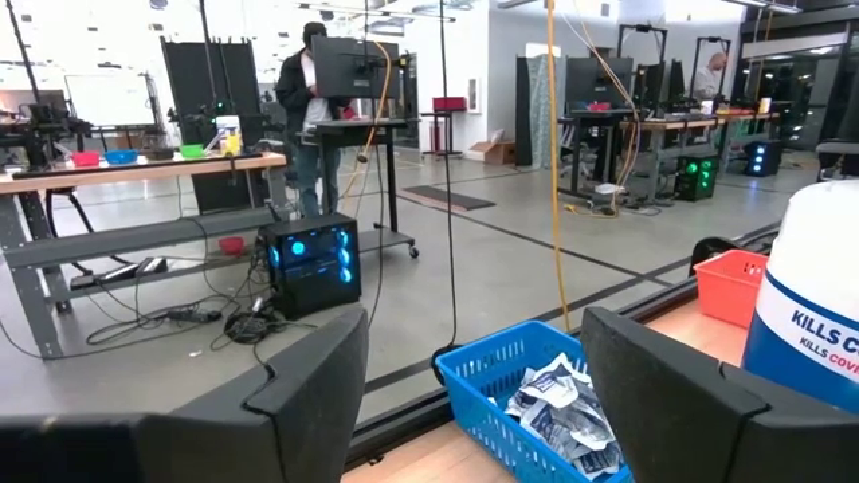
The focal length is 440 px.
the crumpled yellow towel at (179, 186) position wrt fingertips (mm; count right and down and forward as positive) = not visible
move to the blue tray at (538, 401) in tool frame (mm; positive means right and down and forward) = 64, 154, 155
